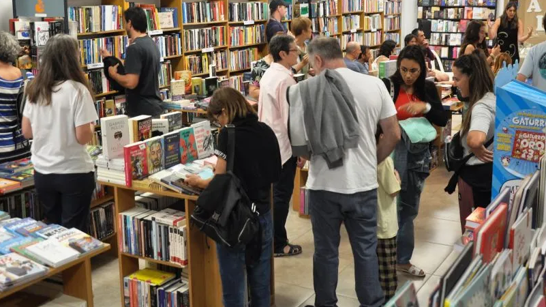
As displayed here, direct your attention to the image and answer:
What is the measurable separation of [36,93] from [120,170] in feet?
2.09

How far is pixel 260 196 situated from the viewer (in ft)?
10.7

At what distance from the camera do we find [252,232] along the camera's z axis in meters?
3.14

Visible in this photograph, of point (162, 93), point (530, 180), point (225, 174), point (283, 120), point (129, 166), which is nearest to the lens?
point (530, 180)

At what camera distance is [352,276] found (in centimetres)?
448

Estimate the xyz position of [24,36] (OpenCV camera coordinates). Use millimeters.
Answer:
(-2032, -955, 5346)

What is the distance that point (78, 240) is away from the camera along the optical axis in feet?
9.78

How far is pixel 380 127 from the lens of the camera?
3.65 m

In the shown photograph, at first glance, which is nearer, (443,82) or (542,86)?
(542,86)

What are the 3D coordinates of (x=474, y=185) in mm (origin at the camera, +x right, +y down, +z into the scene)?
(1155, 182, 3676)

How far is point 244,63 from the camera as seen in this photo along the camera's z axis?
9066mm

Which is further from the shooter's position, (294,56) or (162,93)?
(162,93)

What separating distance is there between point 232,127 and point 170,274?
117cm

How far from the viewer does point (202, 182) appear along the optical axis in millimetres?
3453

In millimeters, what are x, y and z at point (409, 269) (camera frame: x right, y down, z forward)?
(956, 810, 4498)

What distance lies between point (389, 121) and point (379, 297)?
978 mm

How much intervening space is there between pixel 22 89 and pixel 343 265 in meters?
2.55

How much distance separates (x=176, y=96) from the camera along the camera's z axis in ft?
20.7

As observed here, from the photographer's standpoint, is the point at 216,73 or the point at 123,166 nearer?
the point at 123,166

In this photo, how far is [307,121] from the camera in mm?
3311

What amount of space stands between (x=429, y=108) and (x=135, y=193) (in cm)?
196

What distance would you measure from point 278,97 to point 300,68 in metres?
2.04

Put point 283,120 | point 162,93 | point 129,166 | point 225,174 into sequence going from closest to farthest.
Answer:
point 225,174 → point 129,166 → point 283,120 → point 162,93
